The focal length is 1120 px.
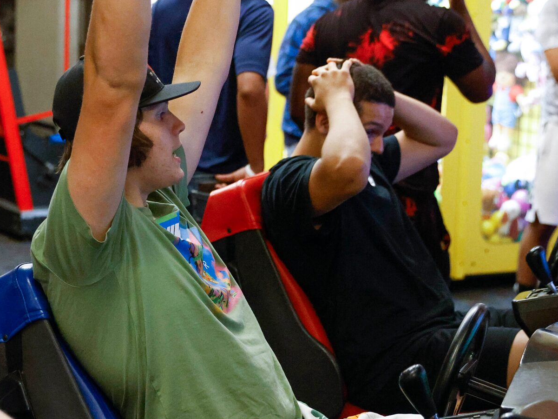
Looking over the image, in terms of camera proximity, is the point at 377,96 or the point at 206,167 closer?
the point at 377,96

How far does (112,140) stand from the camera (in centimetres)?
167

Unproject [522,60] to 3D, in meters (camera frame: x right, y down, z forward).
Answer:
(1.10, -0.67, 5.13)

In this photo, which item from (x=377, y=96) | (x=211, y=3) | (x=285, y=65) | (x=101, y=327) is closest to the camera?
(x=101, y=327)

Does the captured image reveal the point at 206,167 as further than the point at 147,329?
Yes

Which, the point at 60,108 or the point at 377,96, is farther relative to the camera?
the point at 377,96

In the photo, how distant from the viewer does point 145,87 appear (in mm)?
1861

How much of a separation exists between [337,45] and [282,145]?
1406 mm

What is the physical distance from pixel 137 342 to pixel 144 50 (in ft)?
1.56

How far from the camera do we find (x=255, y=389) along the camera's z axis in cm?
188

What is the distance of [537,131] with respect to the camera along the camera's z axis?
207 inches

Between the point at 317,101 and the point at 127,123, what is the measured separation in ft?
3.29

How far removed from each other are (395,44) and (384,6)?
138 millimetres

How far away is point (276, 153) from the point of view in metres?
5.18

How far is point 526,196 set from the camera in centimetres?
528

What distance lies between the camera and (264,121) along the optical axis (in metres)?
3.75

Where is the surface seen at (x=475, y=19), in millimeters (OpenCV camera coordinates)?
(850, -818, 4921)

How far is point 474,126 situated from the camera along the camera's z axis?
505 cm

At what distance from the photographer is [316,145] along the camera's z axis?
8.69ft

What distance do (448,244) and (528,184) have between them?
172 centimetres

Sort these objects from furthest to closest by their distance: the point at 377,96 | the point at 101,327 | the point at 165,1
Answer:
the point at 165,1, the point at 377,96, the point at 101,327

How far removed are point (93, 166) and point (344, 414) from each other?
106 centimetres

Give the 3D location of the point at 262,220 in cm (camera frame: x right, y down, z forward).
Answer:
(-4, 2, 248)
